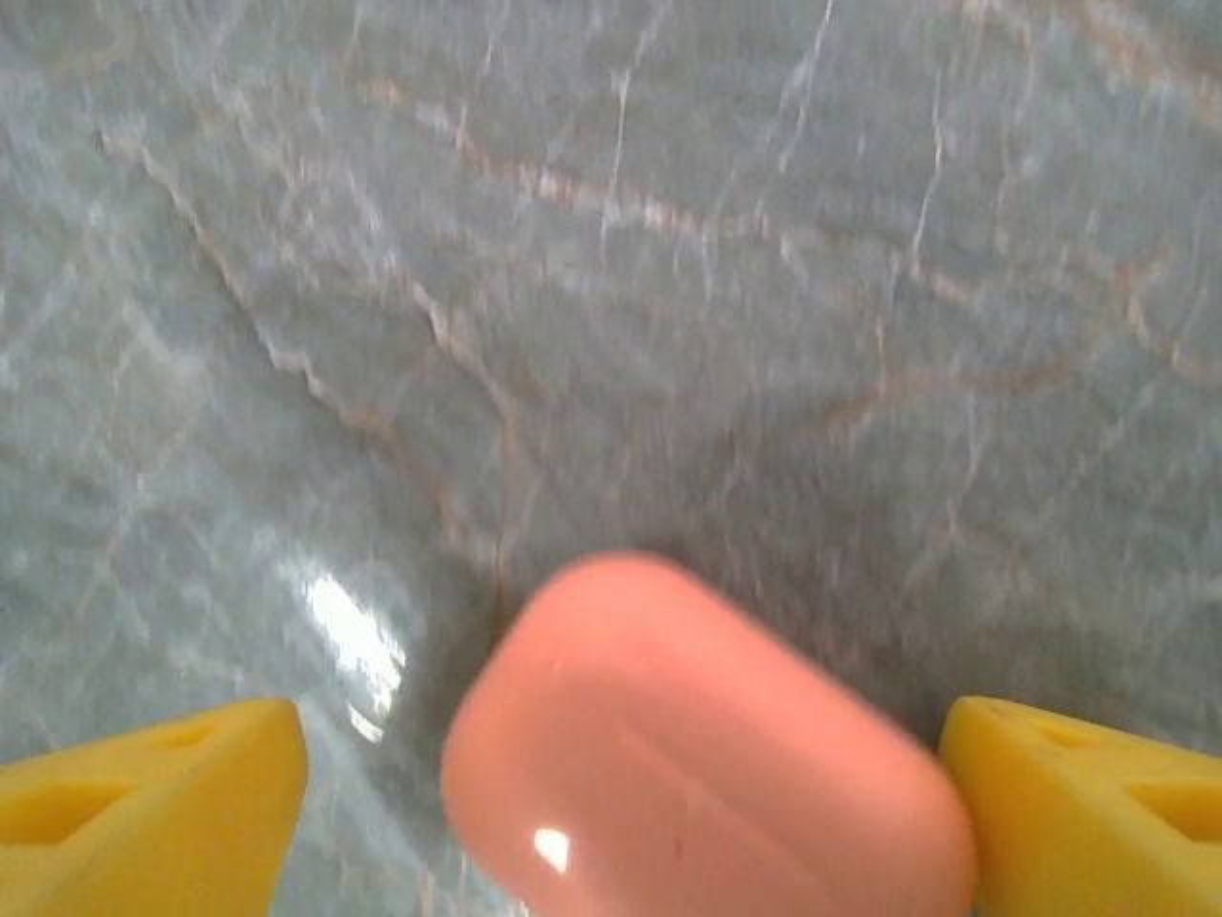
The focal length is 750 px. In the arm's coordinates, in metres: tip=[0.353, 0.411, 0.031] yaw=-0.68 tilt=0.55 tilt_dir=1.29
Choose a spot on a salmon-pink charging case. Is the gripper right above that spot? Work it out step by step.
Salmon-pink charging case: at (652, 763)
Going straight down, the gripper lands at: (621, 733)
Offset right in the picture ≈ 0.006 m
Offset up in the picture ≈ 0.000 m
Picture right, in the arm's axes = (cos(yaw), sin(yaw)) = (cos(-0.68), sin(-0.68)) = (0.778, -0.629)
Picture up, in the arm's axes = (-sin(yaw), cos(yaw)) = (0.629, 0.778)
Move = offset right × picture right + offset up × picture up = 0.006 × (0.778, -0.629) + 0.000 × (0.629, 0.778) = (0.005, -0.004) m
Goal = tip + move = (0.353, 0.411) + (0.005, -0.004) = (0.358, 0.407) m
Distance to move = √(0.005² + (-0.004)²) = 0.006 m
Lined up (within 0.02 m)? 0.006 < 0.02, so yes
